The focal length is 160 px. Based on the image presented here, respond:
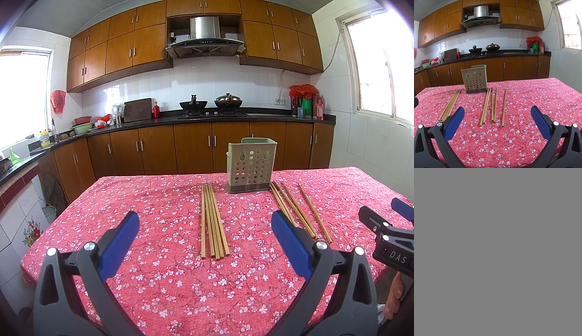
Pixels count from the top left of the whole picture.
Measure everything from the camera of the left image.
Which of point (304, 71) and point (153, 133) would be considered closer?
point (153, 133)

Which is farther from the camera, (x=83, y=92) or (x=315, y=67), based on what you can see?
(x=83, y=92)

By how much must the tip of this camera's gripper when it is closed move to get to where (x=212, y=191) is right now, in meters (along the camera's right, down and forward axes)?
(0.018, 0.029, 0.308)

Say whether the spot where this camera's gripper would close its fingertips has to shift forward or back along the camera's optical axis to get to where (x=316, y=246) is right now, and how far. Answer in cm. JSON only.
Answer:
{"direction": "back", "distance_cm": 6.9}

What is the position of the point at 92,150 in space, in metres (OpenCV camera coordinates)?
(-1.377, -0.217, 1.568)

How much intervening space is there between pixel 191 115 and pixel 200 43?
2.734 feet

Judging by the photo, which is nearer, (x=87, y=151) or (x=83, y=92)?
(x=87, y=151)

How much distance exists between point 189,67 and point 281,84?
1.278m

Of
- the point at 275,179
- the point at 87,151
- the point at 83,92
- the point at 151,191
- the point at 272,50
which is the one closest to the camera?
the point at 151,191

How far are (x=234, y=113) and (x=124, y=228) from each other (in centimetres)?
177.6

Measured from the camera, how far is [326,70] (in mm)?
1326

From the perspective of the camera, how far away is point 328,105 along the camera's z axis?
4.858 ft

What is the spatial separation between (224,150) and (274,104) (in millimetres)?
1075

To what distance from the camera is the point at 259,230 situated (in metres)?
0.290

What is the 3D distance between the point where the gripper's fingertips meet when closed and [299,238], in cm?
7.8

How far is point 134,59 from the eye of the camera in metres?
1.384

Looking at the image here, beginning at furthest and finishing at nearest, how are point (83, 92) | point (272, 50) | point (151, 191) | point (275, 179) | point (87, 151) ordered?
point (83, 92)
point (87, 151)
point (272, 50)
point (275, 179)
point (151, 191)

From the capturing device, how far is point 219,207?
0.375 meters

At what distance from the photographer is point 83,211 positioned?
0.335 m

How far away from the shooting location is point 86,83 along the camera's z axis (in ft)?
4.805

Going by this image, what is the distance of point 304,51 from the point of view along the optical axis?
4.281 feet

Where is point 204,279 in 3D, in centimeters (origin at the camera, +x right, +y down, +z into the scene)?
(-0.3, 16.6, 19.7)

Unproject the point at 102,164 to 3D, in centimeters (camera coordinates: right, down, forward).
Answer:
(-125.2, -5.0, 163.2)

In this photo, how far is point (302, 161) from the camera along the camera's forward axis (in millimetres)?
1621

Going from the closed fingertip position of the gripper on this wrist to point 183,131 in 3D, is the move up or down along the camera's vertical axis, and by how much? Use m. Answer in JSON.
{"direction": "up", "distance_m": 0.395}

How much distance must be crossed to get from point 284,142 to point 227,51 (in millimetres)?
1287

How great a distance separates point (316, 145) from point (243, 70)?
132.6cm
